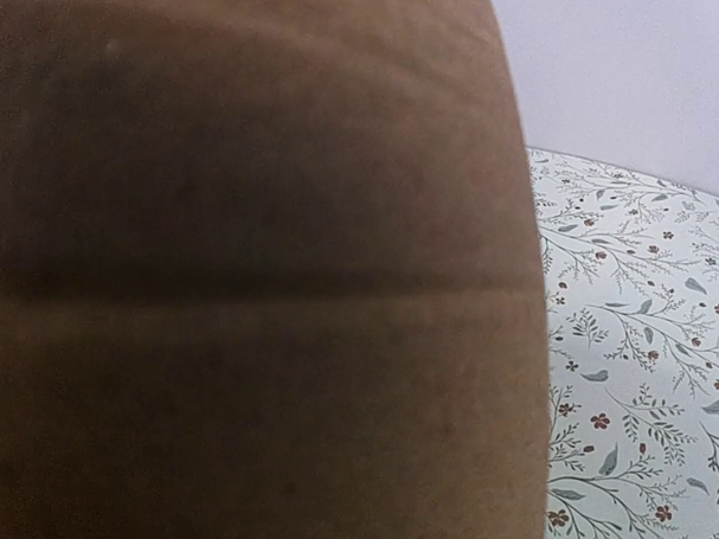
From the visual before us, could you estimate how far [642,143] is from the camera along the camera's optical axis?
520 millimetres

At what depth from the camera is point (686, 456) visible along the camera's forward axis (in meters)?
0.236

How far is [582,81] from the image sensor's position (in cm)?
55.1

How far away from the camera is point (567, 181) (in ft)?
1.971

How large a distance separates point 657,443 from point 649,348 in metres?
0.105

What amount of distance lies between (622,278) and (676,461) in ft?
0.759

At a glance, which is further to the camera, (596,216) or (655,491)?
(596,216)

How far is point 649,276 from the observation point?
39.3cm

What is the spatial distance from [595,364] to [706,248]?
24.4 cm

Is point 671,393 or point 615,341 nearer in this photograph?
point 671,393

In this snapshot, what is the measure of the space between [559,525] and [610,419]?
4.18 inches

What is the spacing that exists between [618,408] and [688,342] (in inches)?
4.36

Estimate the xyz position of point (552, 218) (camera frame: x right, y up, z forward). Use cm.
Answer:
(28.2, 7.4, 54.3)

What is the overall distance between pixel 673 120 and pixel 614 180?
144 millimetres

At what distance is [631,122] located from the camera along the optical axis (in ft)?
1.695

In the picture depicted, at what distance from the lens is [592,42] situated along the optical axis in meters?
0.489

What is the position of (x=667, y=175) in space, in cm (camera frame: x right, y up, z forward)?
(49.5, 14.9, 50.7)

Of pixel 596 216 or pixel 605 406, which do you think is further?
pixel 596 216

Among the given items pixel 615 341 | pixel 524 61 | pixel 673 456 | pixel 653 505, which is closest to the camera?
pixel 653 505

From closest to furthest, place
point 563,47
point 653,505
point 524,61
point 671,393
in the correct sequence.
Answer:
1. point 653,505
2. point 671,393
3. point 563,47
4. point 524,61

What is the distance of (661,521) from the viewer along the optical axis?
20.8cm

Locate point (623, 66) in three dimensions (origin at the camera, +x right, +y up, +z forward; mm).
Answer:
(403, 307, 471)

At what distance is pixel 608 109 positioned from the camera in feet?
1.775
